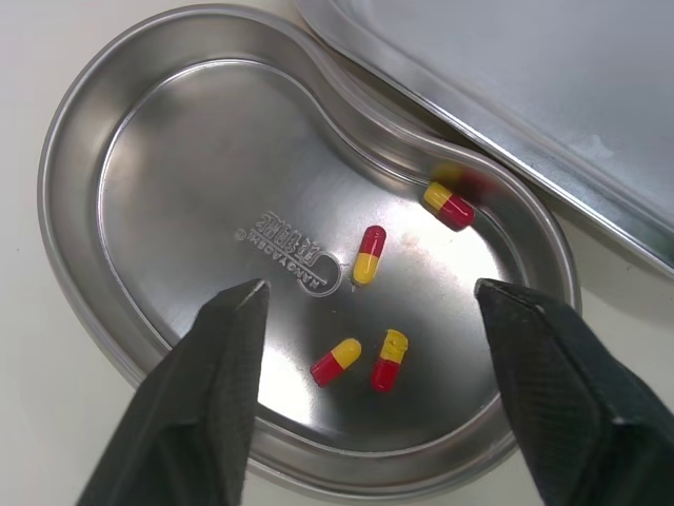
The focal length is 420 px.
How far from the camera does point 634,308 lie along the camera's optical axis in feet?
0.458

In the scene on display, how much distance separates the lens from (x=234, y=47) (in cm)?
15.8

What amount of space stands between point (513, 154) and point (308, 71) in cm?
7.5

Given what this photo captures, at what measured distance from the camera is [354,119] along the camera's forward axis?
0.142m

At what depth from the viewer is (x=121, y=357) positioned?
0.128 metres

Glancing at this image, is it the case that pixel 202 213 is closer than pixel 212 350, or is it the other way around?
pixel 212 350

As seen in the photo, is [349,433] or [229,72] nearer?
[349,433]

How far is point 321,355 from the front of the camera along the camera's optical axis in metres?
0.143

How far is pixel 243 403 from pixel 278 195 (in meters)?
0.095

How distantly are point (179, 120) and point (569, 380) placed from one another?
0.158 metres

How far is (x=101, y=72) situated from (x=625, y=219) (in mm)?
179

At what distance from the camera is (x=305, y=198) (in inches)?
6.13

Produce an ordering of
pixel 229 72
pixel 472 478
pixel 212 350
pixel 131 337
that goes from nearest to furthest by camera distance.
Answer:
pixel 212 350 → pixel 472 478 → pixel 131 337 → pixel 229 72

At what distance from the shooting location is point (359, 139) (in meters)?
0.147

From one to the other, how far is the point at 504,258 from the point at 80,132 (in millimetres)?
159

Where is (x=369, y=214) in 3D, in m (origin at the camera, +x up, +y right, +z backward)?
(0.014, 0.011, -0.152)

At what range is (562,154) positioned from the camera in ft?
0.485

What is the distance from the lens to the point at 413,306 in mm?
145

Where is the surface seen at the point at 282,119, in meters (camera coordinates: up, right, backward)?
(0.053, -0.022, -0.163)

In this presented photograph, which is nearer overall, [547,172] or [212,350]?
[212,350]

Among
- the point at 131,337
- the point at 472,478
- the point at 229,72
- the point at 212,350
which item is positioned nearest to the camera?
the point at 212,350

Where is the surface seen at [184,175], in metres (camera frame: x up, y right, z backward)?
(0.030, -0.059, -0.159)

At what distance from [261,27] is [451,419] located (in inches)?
5.85
